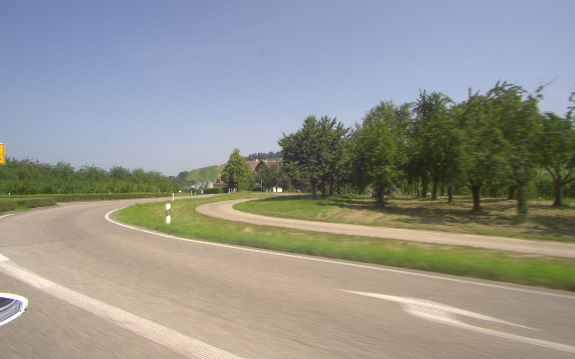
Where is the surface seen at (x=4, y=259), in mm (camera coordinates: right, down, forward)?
(-5986, 1523, 6207)

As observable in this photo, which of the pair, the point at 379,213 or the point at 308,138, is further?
the point at 308,138

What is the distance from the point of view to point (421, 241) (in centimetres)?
1024

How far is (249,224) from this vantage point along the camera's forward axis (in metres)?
14.3

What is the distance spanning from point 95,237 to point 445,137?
1783 centimetres

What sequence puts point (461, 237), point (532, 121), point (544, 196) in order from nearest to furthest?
point (461, 237), point (532, 121), point (544, 196)

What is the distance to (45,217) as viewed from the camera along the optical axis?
595 inches

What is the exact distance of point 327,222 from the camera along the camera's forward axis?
15.5m

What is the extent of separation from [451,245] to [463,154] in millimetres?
6176

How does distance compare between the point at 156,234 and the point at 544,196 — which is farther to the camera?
the point at 544,196

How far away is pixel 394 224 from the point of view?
46.9ft

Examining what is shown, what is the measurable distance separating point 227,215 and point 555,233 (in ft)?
54.3

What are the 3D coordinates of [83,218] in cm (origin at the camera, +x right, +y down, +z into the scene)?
(-1019, 161, 1468)

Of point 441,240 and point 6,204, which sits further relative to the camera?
point 6,204

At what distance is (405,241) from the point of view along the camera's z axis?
32.3 feet

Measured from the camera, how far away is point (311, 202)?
26.5 metres

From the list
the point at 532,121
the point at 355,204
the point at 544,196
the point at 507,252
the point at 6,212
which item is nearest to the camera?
the point at 507,252

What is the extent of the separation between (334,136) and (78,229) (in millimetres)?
22372

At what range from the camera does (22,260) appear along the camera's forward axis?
6221 mm

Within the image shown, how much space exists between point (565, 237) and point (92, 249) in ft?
49.8

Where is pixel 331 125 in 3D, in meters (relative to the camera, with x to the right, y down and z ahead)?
(4.23, -5.60, 28.72)

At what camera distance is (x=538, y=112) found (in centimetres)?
1403

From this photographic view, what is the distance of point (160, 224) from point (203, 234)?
2.85 m
